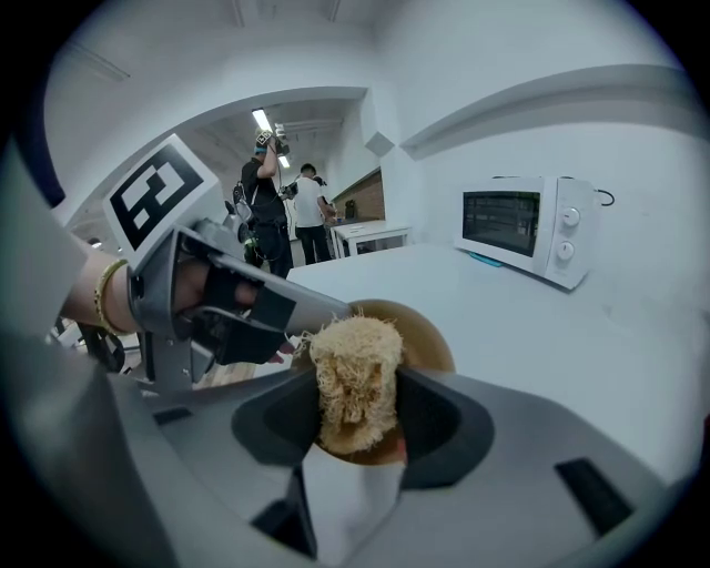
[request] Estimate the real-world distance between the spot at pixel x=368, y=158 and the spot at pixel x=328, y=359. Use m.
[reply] 2.63
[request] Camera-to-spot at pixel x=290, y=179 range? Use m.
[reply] 4.75
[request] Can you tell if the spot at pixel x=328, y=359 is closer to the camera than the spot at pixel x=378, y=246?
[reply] Yep.
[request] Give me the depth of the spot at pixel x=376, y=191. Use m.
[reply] 2.39
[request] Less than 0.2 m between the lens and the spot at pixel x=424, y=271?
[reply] Nope.
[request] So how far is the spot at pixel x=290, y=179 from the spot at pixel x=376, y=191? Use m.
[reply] 3.98
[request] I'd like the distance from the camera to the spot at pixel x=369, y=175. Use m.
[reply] 2.29
